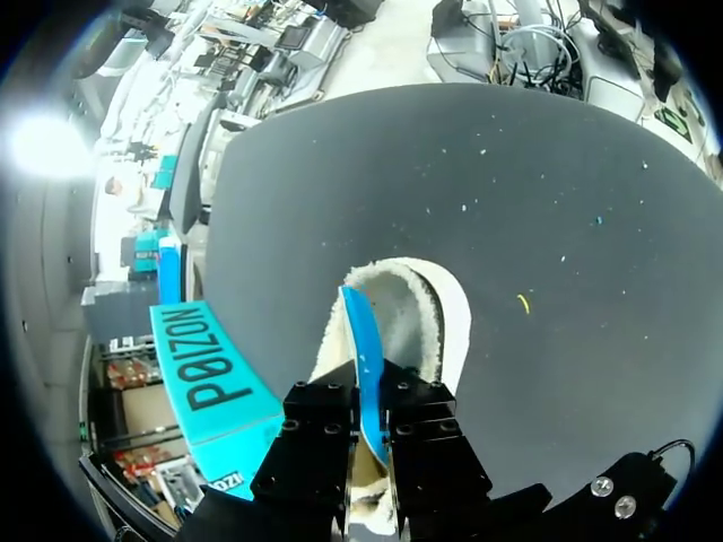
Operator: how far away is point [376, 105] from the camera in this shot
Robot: 0.180 meters
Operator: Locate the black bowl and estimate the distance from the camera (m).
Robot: This image doesn't seem to have a black bowl in it.
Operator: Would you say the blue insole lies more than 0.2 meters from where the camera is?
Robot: No
